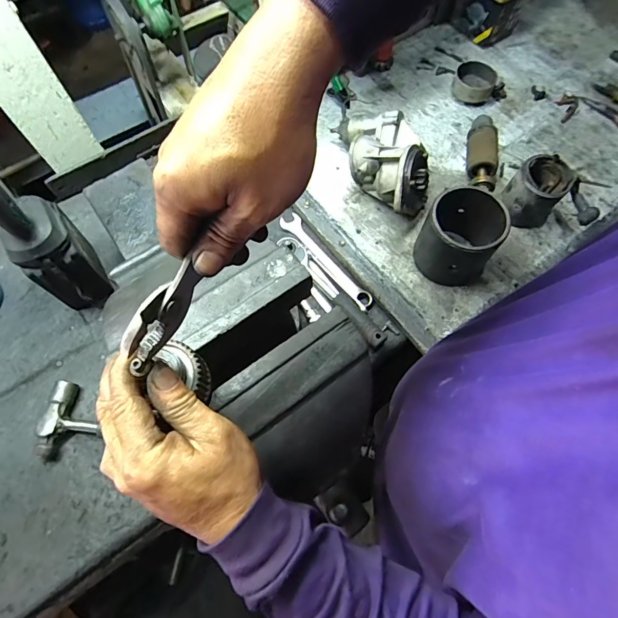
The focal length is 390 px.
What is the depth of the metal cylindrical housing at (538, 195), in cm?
64.1
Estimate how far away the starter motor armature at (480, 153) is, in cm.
68.9
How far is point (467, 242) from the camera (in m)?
0.55
